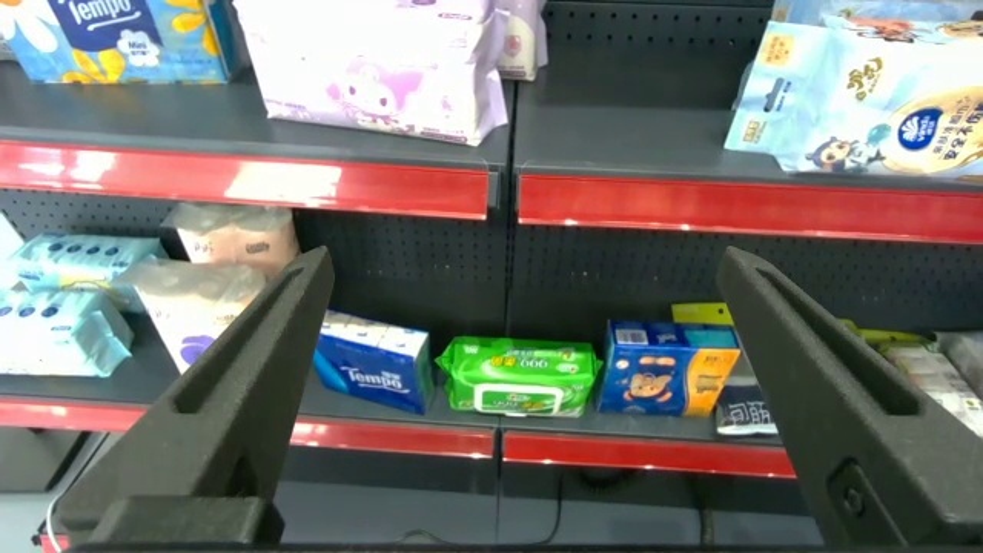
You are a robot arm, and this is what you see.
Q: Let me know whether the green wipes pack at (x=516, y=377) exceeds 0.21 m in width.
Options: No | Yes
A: No
